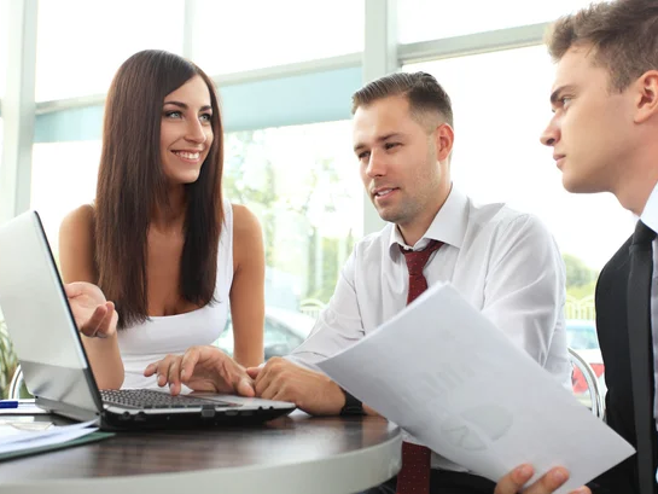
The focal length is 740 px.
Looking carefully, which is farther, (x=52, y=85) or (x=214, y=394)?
(x=52, y=85)

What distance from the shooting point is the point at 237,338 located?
2477 mm

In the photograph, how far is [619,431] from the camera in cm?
129

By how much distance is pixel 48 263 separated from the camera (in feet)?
3.07

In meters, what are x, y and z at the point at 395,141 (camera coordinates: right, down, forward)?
(0.19, -0.29, 2.07)

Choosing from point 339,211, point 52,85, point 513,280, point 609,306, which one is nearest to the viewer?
point 609,306

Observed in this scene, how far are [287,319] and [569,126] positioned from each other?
142 inches

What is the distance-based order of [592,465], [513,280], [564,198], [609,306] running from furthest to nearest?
[564,198]
[513,280]
[609,306]
[592,465]

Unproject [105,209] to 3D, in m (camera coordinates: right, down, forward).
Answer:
(-0.71, -0.12, 2.36)

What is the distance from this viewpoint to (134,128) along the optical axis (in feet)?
7.83

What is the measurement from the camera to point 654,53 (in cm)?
131

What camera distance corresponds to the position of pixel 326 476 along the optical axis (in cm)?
80

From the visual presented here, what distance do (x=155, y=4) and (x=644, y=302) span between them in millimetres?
5099

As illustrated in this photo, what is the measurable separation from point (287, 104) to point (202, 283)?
8.94ft

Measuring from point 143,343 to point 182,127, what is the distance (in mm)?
720

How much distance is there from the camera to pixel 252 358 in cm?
249

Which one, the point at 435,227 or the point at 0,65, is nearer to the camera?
the point at 435,227

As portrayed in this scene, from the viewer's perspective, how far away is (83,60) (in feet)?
18.0

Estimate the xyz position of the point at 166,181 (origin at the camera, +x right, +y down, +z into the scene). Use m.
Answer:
(-0.54, -0.22, 2.45)

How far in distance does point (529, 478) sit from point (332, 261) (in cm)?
376

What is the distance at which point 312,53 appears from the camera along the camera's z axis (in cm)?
482

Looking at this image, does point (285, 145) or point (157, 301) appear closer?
point (157, 301)

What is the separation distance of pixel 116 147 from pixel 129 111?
13 centimetres
